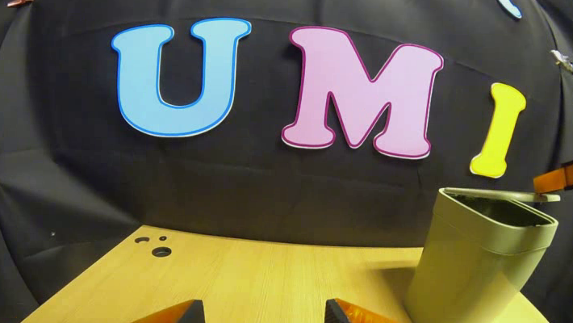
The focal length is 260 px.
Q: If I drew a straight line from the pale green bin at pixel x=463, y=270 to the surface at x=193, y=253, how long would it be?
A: Around 0.600 m
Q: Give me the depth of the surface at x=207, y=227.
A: Around 0.656 m
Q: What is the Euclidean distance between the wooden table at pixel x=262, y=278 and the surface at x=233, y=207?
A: Around 0.216 m
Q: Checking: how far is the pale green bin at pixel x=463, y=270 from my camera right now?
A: Around 0.295 m
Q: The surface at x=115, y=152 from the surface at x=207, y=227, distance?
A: Around 0.343 m
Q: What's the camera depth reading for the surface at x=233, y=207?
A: Around 0.634 m
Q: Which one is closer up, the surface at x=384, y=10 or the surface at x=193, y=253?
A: The surface at x=384, y=10
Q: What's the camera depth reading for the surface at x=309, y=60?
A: Around 0.525 m
